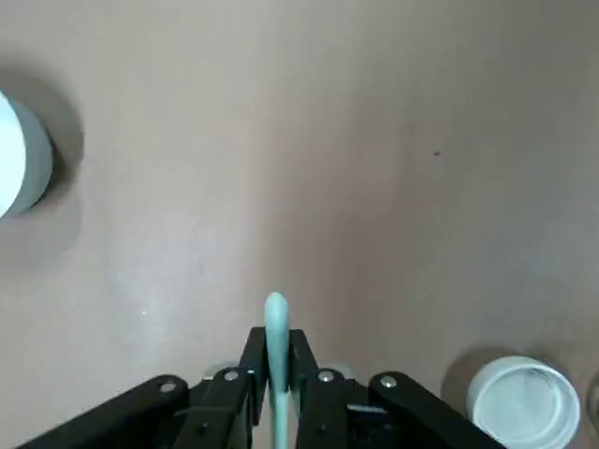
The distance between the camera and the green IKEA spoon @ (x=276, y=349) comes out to 14 cm.
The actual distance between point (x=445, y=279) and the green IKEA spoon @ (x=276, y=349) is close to 20 cm.
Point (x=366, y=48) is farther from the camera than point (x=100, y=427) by 19 cm.
